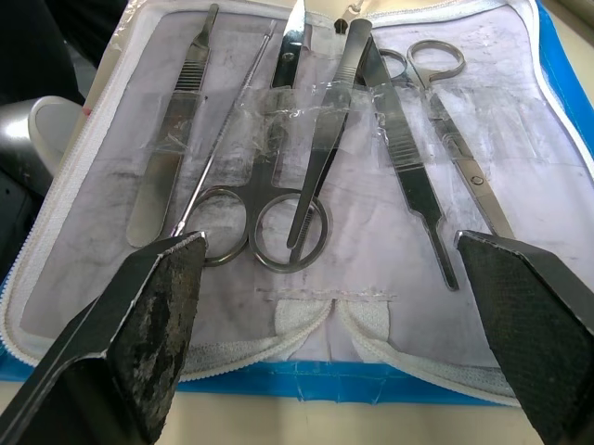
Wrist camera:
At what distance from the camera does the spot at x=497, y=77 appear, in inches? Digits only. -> 5.5
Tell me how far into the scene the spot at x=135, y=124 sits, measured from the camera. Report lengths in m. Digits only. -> 0.125
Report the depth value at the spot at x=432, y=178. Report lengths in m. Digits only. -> 0.114
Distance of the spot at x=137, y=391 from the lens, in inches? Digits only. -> 2.4
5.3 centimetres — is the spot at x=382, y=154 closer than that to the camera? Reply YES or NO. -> NO
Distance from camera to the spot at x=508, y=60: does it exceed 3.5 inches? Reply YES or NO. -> YES
